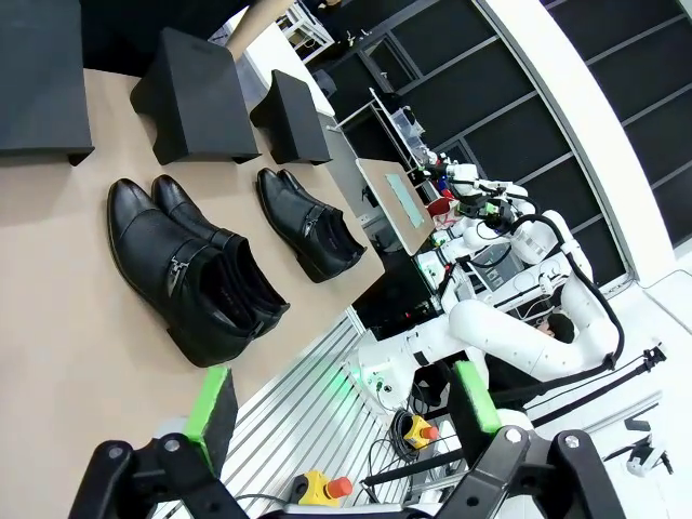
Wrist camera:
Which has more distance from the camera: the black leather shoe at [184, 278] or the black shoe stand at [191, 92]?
the black shoe stand
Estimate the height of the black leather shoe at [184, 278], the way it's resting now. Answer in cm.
~9.6 cm
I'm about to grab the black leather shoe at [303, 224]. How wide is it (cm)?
~10.3 cm
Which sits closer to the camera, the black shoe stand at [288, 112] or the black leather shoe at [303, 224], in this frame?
the black leather shoe
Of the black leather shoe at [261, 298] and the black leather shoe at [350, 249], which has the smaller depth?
the black leather shoe at [261, 298]
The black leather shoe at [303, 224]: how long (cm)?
~26.7 cm
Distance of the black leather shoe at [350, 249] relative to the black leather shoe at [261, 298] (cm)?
~37.3 cm
